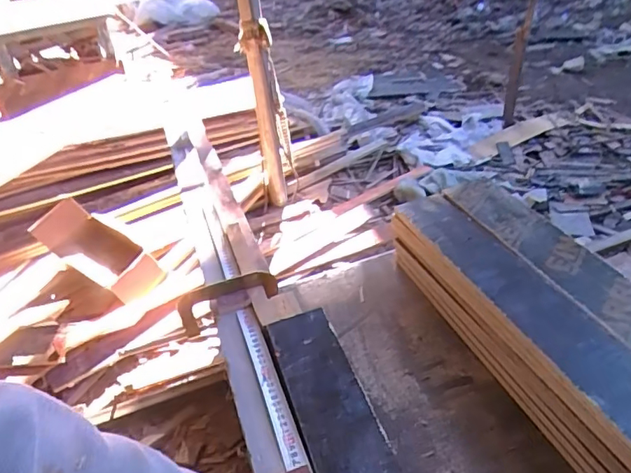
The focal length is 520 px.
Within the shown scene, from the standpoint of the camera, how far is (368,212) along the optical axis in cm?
207.9

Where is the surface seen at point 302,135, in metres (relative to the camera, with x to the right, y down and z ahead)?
(-0.066, -0.507, 2.595)

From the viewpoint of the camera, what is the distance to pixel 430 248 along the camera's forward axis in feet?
2.418

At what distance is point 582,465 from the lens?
54.2 cm

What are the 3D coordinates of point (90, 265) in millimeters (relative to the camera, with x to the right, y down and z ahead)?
(-811, 105, 1880)

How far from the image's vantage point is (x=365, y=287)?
836 millimetres

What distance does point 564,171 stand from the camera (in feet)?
7.949

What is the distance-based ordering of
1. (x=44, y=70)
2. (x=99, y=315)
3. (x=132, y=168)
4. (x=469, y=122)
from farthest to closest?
(x=469, y=122), (x=44, y=70), (x=132, y=168), (x=99, y=315)

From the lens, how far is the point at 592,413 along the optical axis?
0.495 meters

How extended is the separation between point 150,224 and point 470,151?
5.189 ft

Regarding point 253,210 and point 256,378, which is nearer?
point 256,378

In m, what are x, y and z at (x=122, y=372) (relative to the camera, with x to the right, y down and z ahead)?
(-0.604, 0.428, 1.634)

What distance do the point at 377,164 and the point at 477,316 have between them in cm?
194.2

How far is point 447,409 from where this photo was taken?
2.094 feet

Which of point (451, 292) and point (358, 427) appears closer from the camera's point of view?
point (358, 427)

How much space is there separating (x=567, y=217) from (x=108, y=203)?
194.4cm

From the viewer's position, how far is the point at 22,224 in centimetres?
198.4

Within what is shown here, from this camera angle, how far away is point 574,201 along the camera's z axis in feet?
7.337

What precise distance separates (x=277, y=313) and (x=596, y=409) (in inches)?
15.62

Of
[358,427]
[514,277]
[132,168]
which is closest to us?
[358,427]

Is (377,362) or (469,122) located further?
(469,122)

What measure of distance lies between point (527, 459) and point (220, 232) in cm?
61.0

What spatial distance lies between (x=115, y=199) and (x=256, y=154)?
620 millimetres
